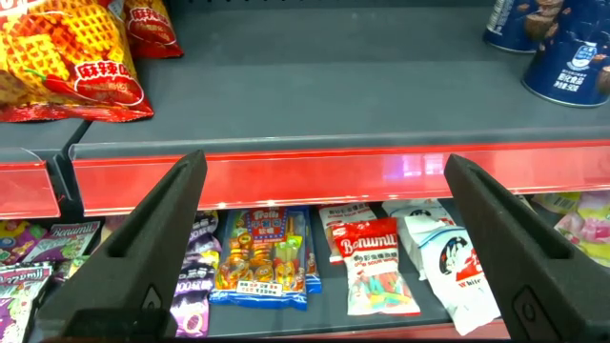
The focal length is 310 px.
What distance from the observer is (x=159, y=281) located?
81mm

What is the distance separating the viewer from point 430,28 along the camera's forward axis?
359mm

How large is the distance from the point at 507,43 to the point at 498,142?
0.542ft

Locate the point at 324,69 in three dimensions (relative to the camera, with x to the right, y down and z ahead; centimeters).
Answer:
(1.7, -9.7, 28.1)

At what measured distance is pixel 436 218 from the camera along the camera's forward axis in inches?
22.20

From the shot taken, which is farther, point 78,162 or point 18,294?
point 18,294

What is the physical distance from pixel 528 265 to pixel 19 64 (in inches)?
10.64

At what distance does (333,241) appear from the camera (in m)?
0.557

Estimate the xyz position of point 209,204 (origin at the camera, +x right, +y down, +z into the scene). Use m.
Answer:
(-0.063, 0.018, 0.204)

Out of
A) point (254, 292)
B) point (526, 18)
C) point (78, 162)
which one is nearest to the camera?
point (78, 162)

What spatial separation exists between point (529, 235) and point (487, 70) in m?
0.253

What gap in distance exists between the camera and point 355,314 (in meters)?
0.480

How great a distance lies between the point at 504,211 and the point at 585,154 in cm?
17.8

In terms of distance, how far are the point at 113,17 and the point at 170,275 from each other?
0.760 feet

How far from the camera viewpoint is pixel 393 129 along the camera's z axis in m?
0.216

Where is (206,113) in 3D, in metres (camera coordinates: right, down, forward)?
(-0.072, -0.046, 0.226)

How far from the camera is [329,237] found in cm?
56.5

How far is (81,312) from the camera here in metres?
0.061

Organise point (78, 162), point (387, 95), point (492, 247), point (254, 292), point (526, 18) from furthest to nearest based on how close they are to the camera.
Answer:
point (254, 292) > point (526, 18) > point (387, 95) > point (78, 162) > point (492, 247)

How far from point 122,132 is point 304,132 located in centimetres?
12.3

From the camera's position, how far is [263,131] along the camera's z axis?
0.208 m

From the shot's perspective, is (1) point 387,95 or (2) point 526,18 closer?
(1) point 387,95

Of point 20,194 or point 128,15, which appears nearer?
point 20,194
